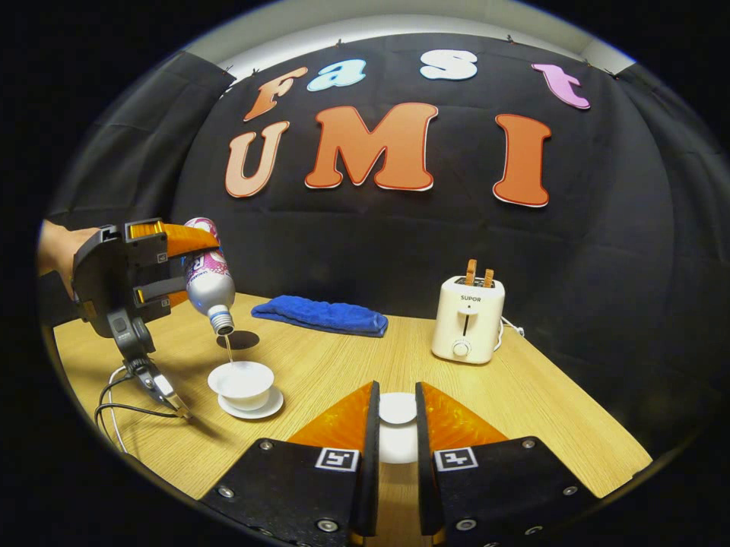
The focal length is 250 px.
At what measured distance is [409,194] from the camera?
578 millimetres

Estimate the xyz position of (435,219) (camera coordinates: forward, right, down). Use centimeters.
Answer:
(56.9, 17.1, -15.2)

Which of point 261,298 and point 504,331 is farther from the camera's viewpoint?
point 261,298

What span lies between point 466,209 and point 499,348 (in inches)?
14.85

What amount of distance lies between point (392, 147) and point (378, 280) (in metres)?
0.414

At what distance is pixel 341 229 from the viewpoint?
0.664 meters

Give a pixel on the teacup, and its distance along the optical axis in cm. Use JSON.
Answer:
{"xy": [240, 380], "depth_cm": 24.5}

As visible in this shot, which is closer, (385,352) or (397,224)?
(385,352)

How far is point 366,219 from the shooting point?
63.4 centimetres

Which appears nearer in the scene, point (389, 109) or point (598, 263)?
point (598, 263)

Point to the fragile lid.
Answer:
(398, 408)

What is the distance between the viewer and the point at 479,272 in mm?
558

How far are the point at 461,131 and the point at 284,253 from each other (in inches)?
25.54

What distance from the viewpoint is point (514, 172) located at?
0.453m

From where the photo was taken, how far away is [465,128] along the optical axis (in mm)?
476

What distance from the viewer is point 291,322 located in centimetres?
60.7

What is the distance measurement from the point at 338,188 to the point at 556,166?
586 millimetres

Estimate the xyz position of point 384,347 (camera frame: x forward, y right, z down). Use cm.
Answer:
(49.7, 3.9, 18.0)

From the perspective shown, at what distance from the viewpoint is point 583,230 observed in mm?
403
